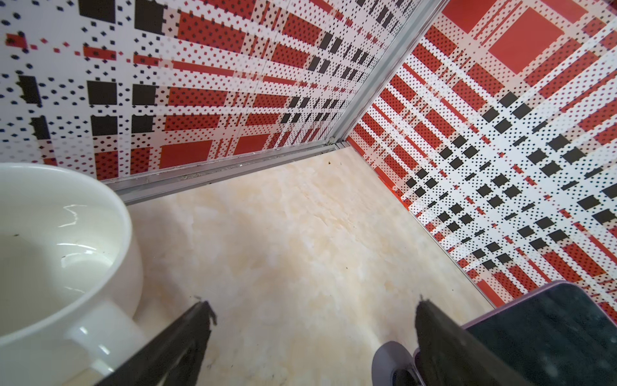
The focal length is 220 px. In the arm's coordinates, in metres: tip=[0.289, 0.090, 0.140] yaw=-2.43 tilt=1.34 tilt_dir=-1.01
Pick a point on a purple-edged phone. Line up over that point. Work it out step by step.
Purple-edged phone: at (567, 327)
Going straight down, the gripper lands at: (220, 376)
Offset right in the image ≈ 0.216 m
Offset up in the image ≈ 0.021 m
Image right, in the arm's axes = (cos(yaw), sin(yaw)) = (cos(-2.43), sin(-2.43)) = (-0.757, -0.653)
Image up, in the arm's axes = (-sin(yaw), cos(yaw)) = (0.653, -0.757)
Move = offset right · image right + offset up · image up = 0.216 · (-0.757, -0.653) + 0.021 · (0.653, -0.757) = (-0.150, -0.157) m
New position = tip + move = (0.289, 0.090) + (-0.150, -0.157) = (0.139, -0.067) m
Distance to move = √((-0.150)² + (-0.157)²) = 0.217 m
Already lined up (within 0.02 m)? 0.217 ≥ 0.02, so no
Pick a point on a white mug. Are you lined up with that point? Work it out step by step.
White mug: at (67, 250)
Going straight down, the gripper lands at: (220, 376)
Offset right in the image ≈ -0.126 m
Offset up in the image ≈ 0.050 m
Image right, in the arm's axes = (cos(yaw), sin(yaw)) = (cos(-2.43), sin(-2.43)) = (-0.757, -0.653)
Image up, in the arm's axes = (-sin(yaw), cos(yaw)) = (0.653, -0.757)
Move = offset right · image right + offset up · image up = -0.126 · (-0.757, -0.653) + 0.050 · (0.653, -0.757) = (0.128, 0.044) m
New position = tip + move = (0.289, 0.090) + (0.128, 0.044) = (0.417, 0.134) m
Distance to move = √(0.128² + 0.044²) = 0.135 m
Lined up (within 0.02 m)? 0.135 ≥ 0.02, so no
